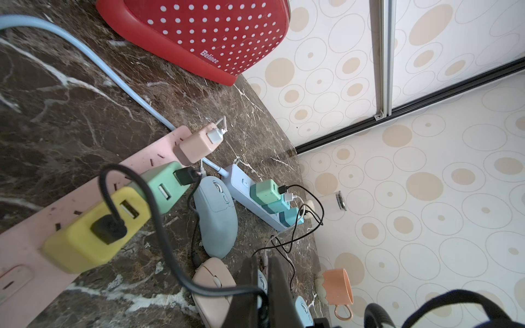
Robot, how far forward along the gripper's pointing direction is the green adapter located at column 166, row 188 from your fingertips?
5.6 cm
To center the green adapter located at column 166, row 188 on the gripper's axis, what sideways and vertical motion is required?
7.2 cm to the left and 0.8 cm up
How far off is the black plug located at column 110, row 229 from the hand's fingertips?
7.9 cm
